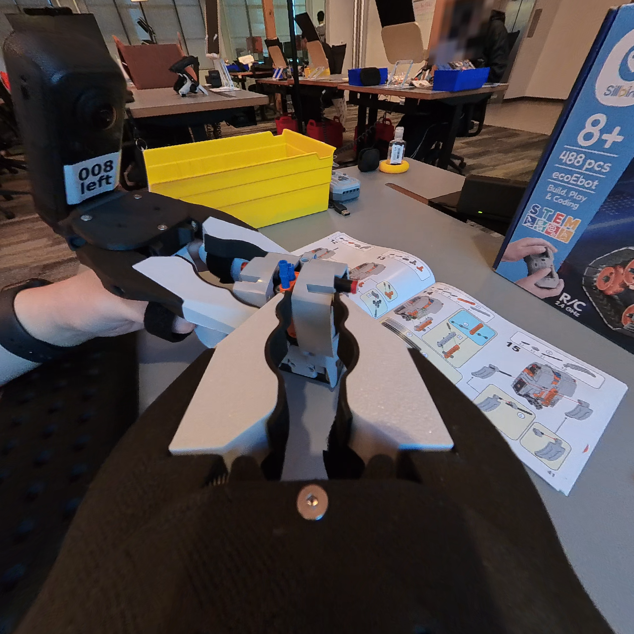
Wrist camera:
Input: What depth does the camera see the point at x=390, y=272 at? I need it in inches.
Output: approx. 12.4in
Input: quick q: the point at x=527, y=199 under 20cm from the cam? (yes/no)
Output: no
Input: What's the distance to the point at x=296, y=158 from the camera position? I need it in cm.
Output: approx. 40.7cm
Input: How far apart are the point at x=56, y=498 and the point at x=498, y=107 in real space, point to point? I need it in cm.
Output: approx. 681.6cm
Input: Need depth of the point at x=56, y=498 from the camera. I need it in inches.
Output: approx. 6.4in
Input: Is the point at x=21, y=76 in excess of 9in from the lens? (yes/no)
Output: no
